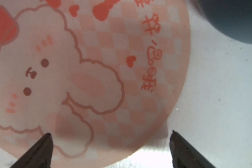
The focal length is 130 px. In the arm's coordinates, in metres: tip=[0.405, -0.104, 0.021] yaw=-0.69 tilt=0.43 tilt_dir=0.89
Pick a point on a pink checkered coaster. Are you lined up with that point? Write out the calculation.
Pink checkered coaster: at (68, 59)
Going straight down, the gripper lands at: (109, 135)
Gap right in the picture: about -0.030 m
Gap up in the picture: about 0.054 m
Picture right, in the arm's axes = (cos(yaw), sin(yaw)) = (cos(-0.69), sin(-0.69)) = (0.771, -0.637)
Picture up, in the arm's axes = (-sin(yaw), cos(yaw)) = (0.637, 0.771)
Move = gap right * picture right + gap up * picture up = -0.030 * (0.771, -0.637) + 0.054 * (0.637, 0.771) = (0.011, 0.061) m
New position = tip + move = (0.405, -0.104) + (0.011, 0.061) = (0.416, -0.043) m
Length of the move = sqrt(0.011^2 + 0.061^2) = 0.062 m
Lined up (within 0.02 m)? 0.062 >= 0.02, so no
